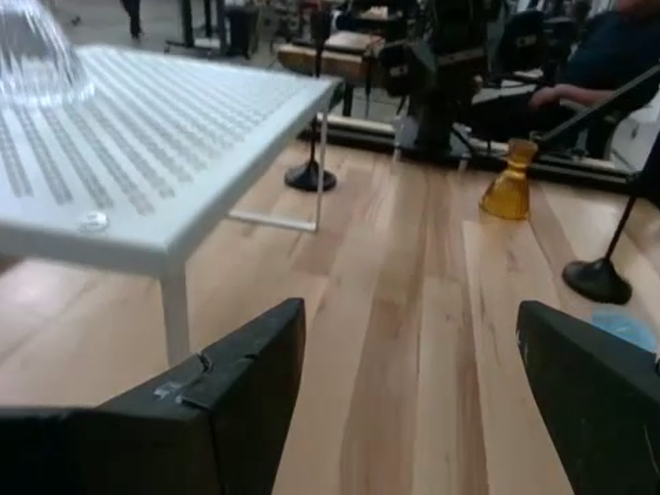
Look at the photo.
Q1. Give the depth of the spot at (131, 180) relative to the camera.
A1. 204 mm

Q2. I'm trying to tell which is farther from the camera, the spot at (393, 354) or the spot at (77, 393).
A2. the spot at (393, 354)

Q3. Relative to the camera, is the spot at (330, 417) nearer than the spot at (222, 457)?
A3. nope

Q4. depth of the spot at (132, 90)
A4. 338 mm

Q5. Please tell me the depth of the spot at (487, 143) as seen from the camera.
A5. 839 mm

